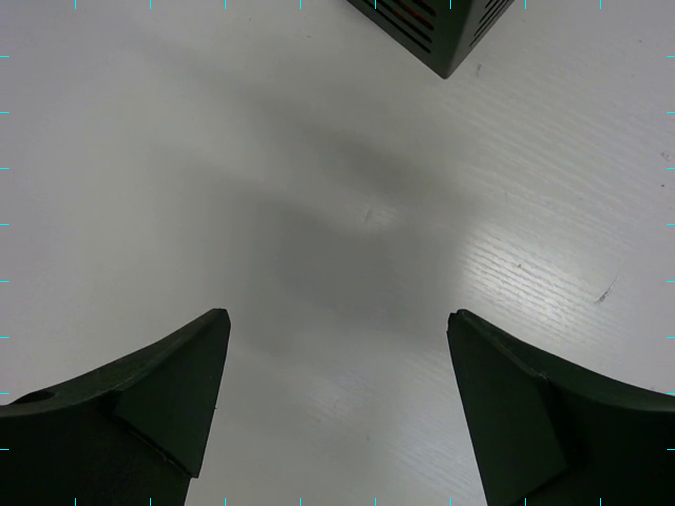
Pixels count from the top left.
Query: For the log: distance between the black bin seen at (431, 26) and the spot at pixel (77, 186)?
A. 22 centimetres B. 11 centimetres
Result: A. 22 centimetres
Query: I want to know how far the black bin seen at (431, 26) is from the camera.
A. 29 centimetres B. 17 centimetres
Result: B. 17 centimetres
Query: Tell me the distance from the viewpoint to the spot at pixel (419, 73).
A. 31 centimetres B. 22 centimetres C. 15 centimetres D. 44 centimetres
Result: B. 22 centimetres
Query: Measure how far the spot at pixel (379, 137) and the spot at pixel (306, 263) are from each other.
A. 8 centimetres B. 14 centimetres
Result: A. 8 centimetres
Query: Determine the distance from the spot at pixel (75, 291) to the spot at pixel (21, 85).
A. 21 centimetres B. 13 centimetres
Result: B. 13 centimetres
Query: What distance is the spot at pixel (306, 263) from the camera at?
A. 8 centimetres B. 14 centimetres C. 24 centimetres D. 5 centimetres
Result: C. 24 centimetres
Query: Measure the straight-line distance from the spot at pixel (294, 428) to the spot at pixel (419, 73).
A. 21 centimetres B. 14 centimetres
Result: A. 21 centimetres
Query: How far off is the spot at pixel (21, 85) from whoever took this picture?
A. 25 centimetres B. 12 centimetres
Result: A. 25 centimetres
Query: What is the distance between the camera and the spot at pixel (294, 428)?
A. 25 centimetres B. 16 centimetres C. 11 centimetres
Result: A. 25 centimetres
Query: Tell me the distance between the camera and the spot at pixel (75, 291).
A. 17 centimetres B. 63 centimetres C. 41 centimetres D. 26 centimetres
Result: D. 26 centimetres
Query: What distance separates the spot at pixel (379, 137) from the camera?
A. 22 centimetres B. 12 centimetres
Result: A. 22 centimetres
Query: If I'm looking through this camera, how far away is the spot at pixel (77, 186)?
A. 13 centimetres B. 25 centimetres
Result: B. 25 centimetres
